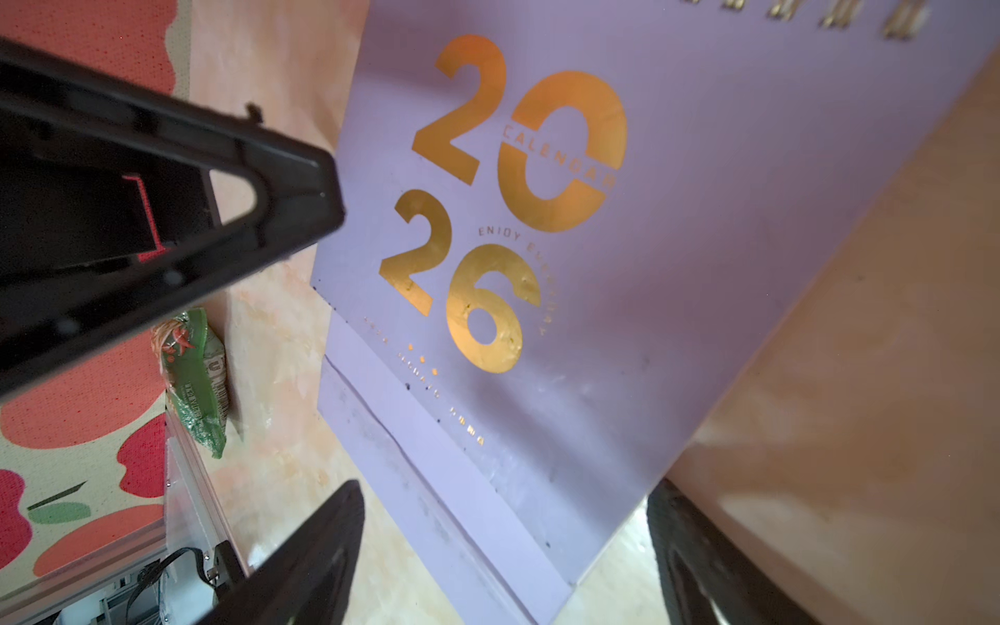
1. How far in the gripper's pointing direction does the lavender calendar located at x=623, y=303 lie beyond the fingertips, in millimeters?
Still 23 millimeters.
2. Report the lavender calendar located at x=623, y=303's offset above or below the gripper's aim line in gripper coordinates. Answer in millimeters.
Go 45 millimeters up.
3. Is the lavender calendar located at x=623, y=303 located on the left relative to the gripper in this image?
No.
